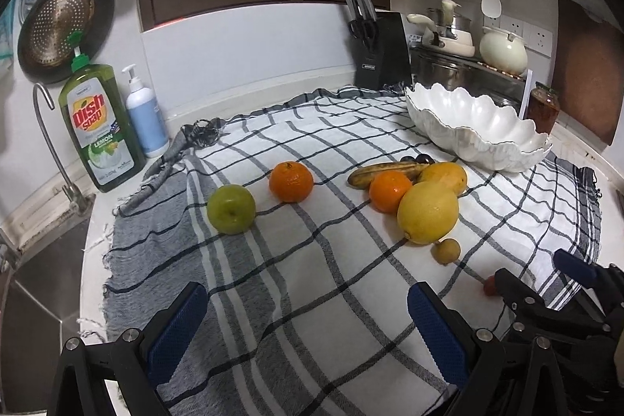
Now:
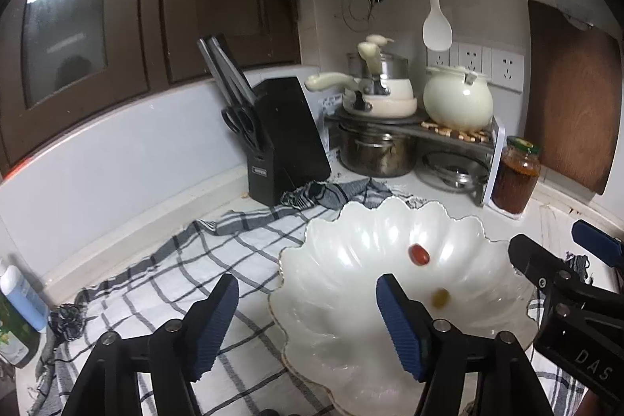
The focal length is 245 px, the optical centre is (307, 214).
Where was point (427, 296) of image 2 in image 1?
hidden
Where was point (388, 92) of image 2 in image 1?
[455, 37]
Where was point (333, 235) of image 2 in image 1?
[428, 95]
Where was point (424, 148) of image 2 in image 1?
[478, 82]
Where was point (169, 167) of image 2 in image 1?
[303, 51]
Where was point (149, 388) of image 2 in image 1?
[304, 155]
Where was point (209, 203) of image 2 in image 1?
[326, 83]
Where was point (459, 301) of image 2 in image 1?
hidden
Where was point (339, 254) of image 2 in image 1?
[431, 107]
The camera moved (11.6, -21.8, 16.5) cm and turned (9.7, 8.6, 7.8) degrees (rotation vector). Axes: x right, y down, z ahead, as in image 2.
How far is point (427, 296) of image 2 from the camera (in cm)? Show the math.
Match in image 1: hidden, so can't triangulate
Depth: about 26.5 cm
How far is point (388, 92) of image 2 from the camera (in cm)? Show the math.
Match in image 1: (455, 37)
Lens distortion: too large to triangulate
Depth: about 44.0 cm
